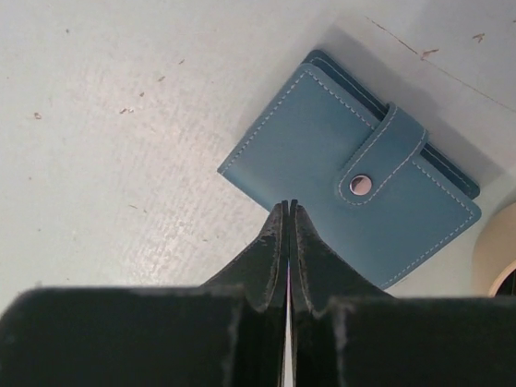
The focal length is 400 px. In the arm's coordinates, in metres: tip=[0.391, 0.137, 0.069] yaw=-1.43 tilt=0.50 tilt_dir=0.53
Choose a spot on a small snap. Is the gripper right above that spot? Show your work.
Small snap: at (362, 181)
Going straight down, the gripper lands at: (305, 170)
Error right in the picture ≈ 0.026 m
Error up in the picture ≈ -0.002 m
Picture right, in the arm's axes = (cos(yaw), sin(yaw)) = (cos(-1.43), sin(-1.43)) = (0.140, -0.990)
Picture up, in the arm's axes = (-sin(yaw), cos(yaw)) = (0.990, 0.140)
Move = error right × picture right + error up × picture up = 0.026 × (0.140, -0.990) + (-0.002) × (0.990, 0.140) = (0.002, -0.026) m
Goal = tip + move = (0.391, 0.137) + (0.002, -0.026) = (0.393, 0.111) m
Distance to move = √(0.002² + (-0.026)²) = 0.026 m
Lined up (within 0.02 m)? 0.026 ≥ 0.02, so no
